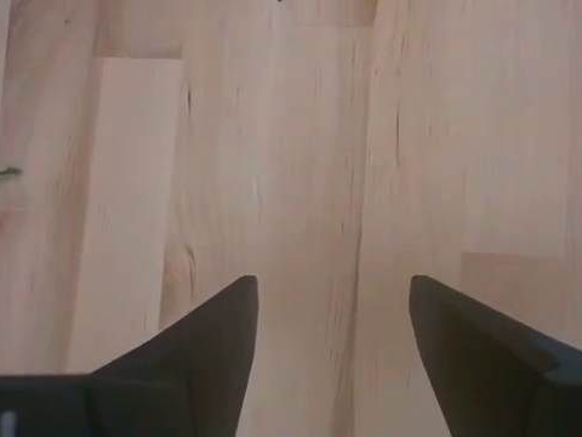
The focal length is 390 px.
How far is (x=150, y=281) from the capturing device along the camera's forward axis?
7.64 inches

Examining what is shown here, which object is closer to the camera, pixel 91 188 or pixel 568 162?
pixel 568 162

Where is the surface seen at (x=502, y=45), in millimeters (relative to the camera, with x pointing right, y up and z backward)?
(101, 82, -183)

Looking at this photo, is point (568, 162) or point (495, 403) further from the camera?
point (568, 162)

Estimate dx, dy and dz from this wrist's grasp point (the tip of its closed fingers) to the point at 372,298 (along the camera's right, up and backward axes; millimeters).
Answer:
(25, -18, -75)

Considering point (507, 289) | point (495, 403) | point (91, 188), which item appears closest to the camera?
point (495, 403)

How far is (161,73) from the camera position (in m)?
0.197

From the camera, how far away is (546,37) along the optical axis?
0.181 m

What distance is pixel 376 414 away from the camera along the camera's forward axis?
0.181 meters

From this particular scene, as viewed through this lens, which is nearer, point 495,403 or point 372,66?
point 495,403

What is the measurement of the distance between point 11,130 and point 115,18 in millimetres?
78

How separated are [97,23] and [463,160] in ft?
0.639

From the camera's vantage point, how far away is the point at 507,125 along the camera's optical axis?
0.181m

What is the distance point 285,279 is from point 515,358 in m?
0.132

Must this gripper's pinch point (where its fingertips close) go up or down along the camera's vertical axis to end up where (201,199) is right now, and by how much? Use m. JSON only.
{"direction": "up", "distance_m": 0.029}

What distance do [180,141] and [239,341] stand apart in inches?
5.29

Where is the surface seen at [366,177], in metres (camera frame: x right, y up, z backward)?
(0.036, 0.019, -0.186)

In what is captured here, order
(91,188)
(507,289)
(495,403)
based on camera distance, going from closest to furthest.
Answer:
(495,403), (507,289), (91,188)

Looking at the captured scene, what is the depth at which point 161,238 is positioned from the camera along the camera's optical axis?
19.4 centimetres

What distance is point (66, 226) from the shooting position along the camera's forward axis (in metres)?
0.199

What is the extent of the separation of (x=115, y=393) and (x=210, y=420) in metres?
0.034

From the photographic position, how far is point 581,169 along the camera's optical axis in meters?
0.178

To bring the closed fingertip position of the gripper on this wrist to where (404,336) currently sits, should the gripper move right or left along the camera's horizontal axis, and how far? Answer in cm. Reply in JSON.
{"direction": "right", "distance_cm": 3.9}

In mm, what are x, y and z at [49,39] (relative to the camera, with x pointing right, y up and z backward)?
(-124, 92, -204)

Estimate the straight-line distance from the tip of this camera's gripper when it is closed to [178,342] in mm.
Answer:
53

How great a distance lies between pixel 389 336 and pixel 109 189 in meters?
0.154

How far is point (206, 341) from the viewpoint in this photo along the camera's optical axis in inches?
2.68
